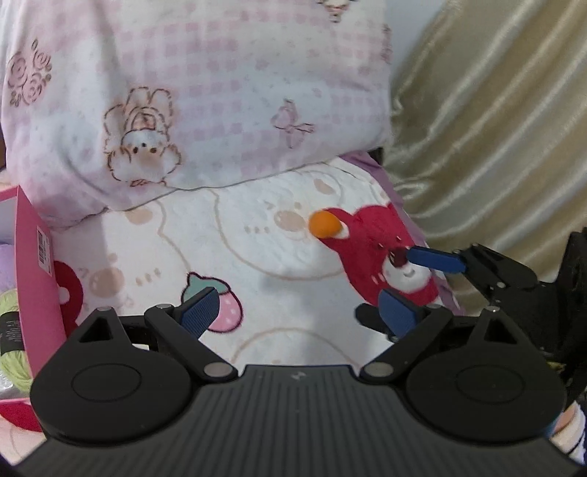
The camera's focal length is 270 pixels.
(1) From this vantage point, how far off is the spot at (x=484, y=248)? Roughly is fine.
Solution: It's about 0.23m away.
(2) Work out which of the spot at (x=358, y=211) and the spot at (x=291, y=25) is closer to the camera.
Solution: Looks like the spot at (x=291, y=25).
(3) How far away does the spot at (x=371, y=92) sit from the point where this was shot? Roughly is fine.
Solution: Looks like 0.43m.
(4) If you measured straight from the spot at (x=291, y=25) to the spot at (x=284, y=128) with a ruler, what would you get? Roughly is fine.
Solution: Approximately 0.15m.
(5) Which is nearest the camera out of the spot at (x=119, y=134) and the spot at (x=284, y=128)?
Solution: Should be the spot at (x=119, y=134).
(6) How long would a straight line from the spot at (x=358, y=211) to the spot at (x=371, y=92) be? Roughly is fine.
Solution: I'd say 0.21m.
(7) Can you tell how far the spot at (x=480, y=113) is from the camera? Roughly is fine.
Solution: Estimated at 0.59m.
